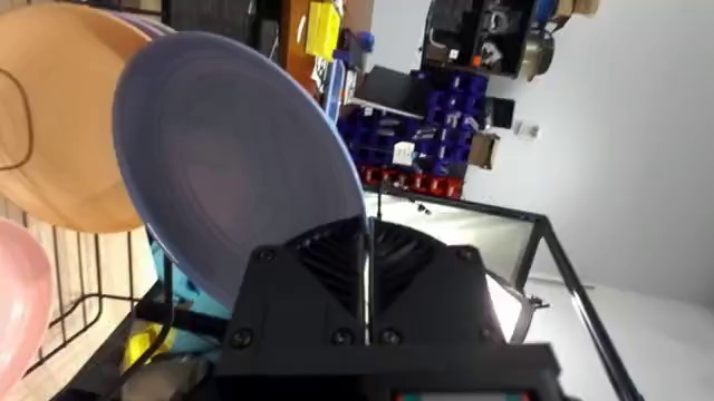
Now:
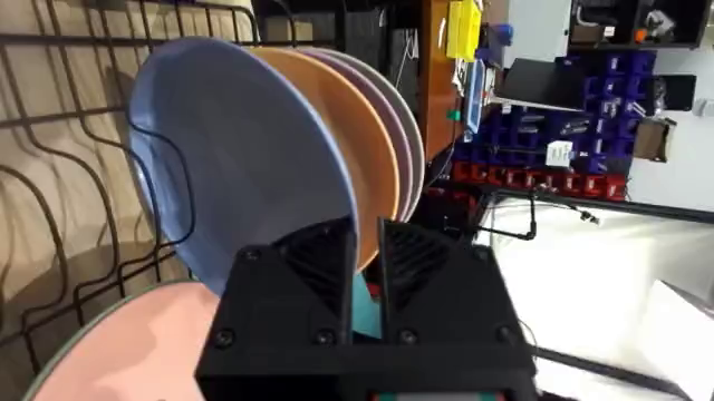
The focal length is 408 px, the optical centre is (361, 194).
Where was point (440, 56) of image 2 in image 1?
[298, 51]
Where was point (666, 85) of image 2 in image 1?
[494, 105]
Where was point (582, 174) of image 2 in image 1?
[429, 175]
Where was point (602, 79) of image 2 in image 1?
[448, 94]
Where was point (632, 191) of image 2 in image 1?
[465, 192]
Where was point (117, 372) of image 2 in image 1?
out of view
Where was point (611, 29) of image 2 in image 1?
[456, 52]
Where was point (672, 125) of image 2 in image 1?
[496, 139]
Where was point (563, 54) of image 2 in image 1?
[417, 68]
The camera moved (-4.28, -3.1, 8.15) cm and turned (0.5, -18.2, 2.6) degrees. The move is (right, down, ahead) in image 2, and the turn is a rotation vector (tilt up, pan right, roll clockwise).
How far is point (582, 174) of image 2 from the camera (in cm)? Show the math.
Match in image 1: (429, 175)
Lens distortion: small
Corrected for the turn = (429, 175) rotated by (-0.5, 18.2, -2.6) degrees = (574, 170)
Shift in x = 574 - 582 = -8 px, too small to triangulate
Depth by eye: about 353.1 cm
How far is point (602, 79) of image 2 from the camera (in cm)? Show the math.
Match in image 1: (448, 94)
Lens distortion: small
Corrected for the turn = (448, 94) rotated by (-0.5, 18.2, -2.6) degrees = (593, 78)
Shift in x = 593 - 602 = -9 px, too small to triangulate
Depth by eye: about 322.1 cm
